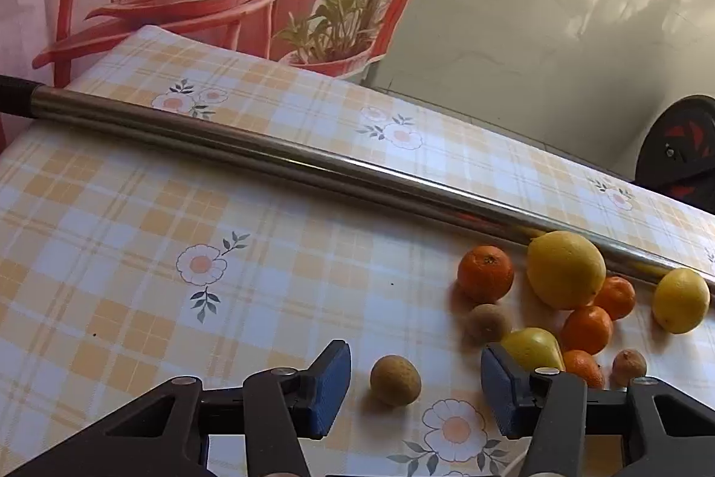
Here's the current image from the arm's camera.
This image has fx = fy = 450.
**Question:** which one closer to camera, the long metal pole at (x=293, y=161) or the small brown fruit at (x=393, y=379)?
**Answer:** the small brown fruit

